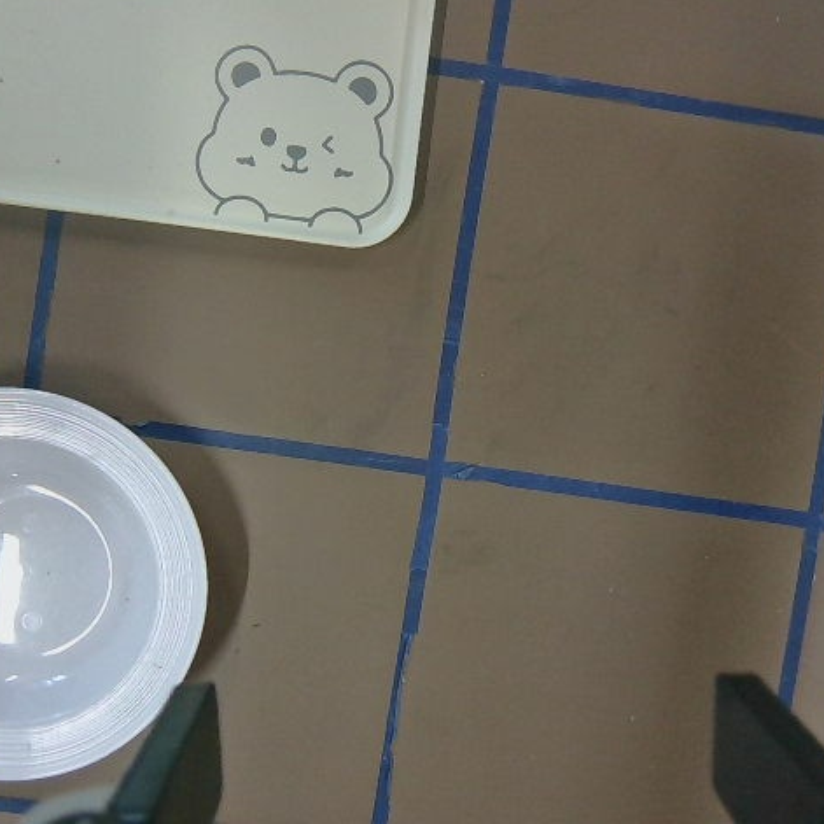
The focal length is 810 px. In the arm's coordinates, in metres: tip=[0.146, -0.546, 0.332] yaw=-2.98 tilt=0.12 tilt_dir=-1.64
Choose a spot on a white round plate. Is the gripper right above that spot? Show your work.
White round plate: pixel (21, 565)
Spot straight below the gripper: (408, 514)
Gap right in the image ≈ -0.231 m
Gap up in the image ≈ -0.026 m
Image right, in the arm's axes = (cos(yaw), sin(yaw)) = (cos(-2.98), sin(-2.98)) = (-0.987, -0.161)
Image up, in the arm's axes = (-sin(yaw), cos(yaw)) = (0.161, -0.987)
Move = gap right · image right + gap up · image up = -0.231 · (-0.987, -0.161) + (-0.026) · (0.161, -0.987) = (0.224, 0.063) m
Target = tip + move = (0.146, -0.546) + (0.224, 0.063) = (0.370, -0.483) m
Distance to move = √(0.224² + 0.063²) = 0.233 m
Lined up (within 0.02 m)? 0.233 ≥ 0.02, so no
